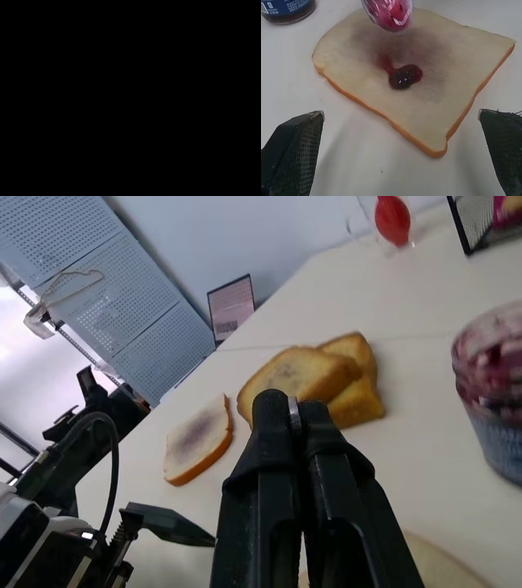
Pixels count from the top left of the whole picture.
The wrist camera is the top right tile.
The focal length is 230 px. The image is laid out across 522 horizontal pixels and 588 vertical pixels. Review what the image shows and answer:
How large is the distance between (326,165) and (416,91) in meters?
0.073

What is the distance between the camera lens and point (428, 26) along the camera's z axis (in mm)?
189

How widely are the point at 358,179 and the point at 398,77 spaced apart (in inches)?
2.80

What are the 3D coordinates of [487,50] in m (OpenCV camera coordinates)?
(0.070, -0.034, 0.167)

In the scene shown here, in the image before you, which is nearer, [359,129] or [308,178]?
[308,178]

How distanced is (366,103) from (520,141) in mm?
95

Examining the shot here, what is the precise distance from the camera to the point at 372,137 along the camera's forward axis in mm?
142

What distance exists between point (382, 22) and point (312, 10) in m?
0.139

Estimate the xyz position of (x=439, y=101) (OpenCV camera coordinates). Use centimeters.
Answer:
(3.0, 0.2, 14.5)

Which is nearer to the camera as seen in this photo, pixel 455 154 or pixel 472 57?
pixel 455 154

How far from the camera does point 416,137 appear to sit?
0.434ft

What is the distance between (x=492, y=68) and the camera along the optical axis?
15.7 centimetres

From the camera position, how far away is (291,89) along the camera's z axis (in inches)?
6.76

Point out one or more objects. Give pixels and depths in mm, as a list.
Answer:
- slice (441, 72): 158 mm
- glossy jam blob (405, 76): 158 mm

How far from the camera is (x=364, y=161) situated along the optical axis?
0.133m

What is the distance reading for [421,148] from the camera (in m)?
0.135

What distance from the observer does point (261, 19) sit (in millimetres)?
237

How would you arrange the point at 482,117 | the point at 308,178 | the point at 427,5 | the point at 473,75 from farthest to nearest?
the point at 427,5 → the point at 473,75 → the point at 482,117 → the point at 308,178
